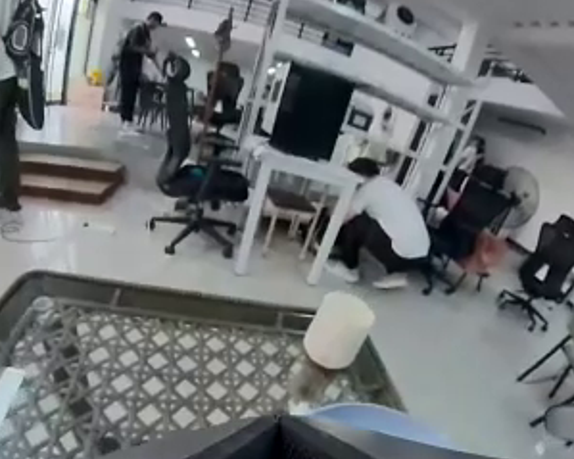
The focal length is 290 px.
Input: How far away from the viewer does the spot at (367, 24) sit? Round it.
Output: It's 2.0 meters away.
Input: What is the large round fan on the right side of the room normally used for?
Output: Circulating air
Input: Which one is more in the foreground, the spot at (177, 377) or the spot at (411, 104)?
Output: The spot at (177, 377) is closer to the camera.
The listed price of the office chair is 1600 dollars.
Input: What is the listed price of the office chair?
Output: The listed price of the office chair is 1600 dollars.
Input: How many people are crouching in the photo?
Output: One person
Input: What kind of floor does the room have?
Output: The room has a pale, shiny floor.
